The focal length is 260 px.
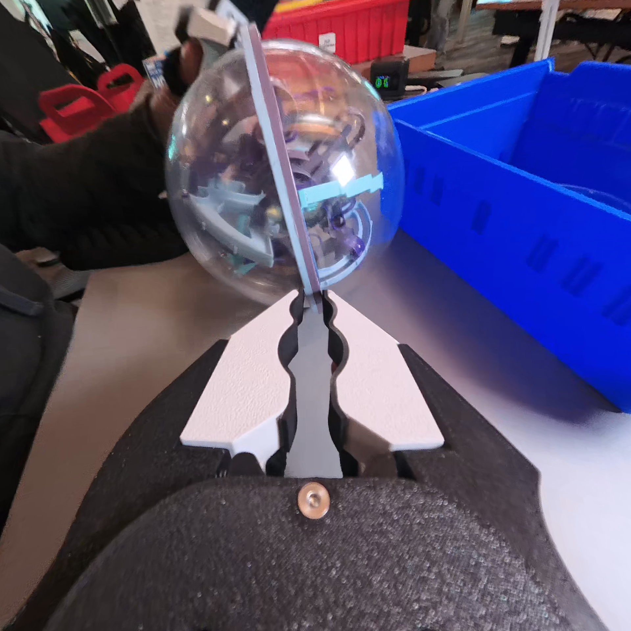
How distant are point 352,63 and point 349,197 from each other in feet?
2.542

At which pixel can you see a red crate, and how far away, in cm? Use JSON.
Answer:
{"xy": [341, 27], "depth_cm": 60.2}

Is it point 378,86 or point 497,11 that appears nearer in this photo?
point 378,86

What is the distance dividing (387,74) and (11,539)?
0.827 metres

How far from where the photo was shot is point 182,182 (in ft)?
0.447

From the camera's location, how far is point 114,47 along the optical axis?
197.1cm

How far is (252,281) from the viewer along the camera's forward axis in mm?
151

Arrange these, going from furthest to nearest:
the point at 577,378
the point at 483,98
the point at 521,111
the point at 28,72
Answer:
the point at 28,72 > the point at 521,111 > the point at 483,98 > the point at 577,378

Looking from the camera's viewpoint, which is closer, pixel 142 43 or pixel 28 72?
pixel 28 72

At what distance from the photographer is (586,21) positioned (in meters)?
1.230

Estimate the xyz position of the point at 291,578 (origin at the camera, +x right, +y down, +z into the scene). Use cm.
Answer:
(-0.4, 4.0, 4.1)

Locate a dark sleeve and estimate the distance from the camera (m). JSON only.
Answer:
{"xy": [85, 198], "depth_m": 0.306}

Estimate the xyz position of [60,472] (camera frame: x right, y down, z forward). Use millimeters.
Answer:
(-170, 104, 176)

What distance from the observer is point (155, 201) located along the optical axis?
336mm

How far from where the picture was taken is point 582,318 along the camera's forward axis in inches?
5.99

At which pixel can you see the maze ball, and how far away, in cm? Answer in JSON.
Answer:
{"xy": [283, 171], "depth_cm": 11.3}

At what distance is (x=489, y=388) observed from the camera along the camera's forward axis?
17.5 centimetres

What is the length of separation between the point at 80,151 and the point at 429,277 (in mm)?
389

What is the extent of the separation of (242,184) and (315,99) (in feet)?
0.174

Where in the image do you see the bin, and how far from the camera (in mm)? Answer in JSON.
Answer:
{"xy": [512, 222], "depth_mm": 165}

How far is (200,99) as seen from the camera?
0.424 ft
